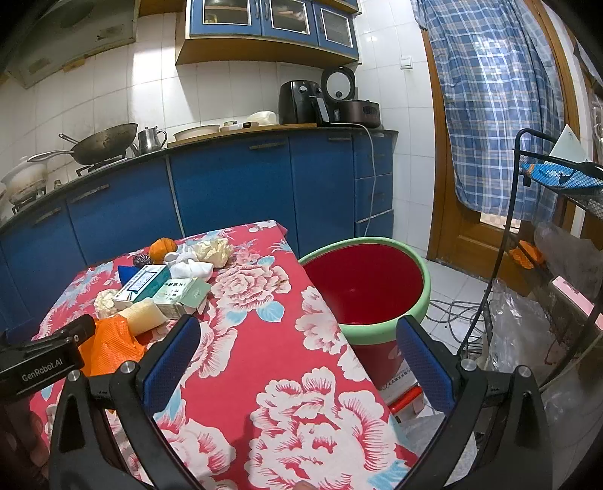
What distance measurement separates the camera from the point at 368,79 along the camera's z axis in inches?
46.21

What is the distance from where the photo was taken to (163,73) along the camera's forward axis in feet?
2.590

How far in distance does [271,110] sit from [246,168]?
729 millimetres

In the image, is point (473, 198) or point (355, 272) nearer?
point (355, 272)

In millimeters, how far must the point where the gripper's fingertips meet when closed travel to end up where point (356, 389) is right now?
96

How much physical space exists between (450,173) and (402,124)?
1.373 feet

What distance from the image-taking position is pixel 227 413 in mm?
149

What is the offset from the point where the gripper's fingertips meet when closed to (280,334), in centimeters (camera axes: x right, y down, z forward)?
(-2.2, 5.2, 10.1)

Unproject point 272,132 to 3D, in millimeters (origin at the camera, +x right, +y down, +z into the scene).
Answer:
(-106, -441, 790)

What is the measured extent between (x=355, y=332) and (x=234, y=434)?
0.587ft

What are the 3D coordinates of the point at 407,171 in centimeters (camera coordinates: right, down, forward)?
(65.8, -48.1, 125.3)

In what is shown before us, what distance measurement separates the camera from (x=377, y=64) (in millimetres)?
1063

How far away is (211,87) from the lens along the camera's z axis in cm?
98.1

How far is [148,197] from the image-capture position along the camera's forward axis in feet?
1.997

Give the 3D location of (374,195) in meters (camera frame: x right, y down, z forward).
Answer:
(0.431, -0.314, 1.273)

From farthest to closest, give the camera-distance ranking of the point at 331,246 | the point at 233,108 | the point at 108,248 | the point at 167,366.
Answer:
the point at 233,108 > the point at 108,248 > the point at 331,246 > the point at 167,366

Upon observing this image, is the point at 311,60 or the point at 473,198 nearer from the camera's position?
the point at 473,198

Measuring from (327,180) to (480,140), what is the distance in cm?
84.4

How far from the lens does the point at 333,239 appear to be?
1.170 metres

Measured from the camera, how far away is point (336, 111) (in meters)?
1.129

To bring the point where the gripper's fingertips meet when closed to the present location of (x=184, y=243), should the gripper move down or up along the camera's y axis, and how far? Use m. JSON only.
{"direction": "up", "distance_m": 0.051}

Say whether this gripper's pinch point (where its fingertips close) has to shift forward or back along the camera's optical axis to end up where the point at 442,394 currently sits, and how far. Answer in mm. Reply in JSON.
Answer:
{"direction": "back", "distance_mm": 72}

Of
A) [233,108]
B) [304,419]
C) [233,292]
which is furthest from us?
[233,108]

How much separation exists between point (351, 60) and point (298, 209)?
115.2cm

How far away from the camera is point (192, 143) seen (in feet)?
2.050

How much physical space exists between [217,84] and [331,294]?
1.253m
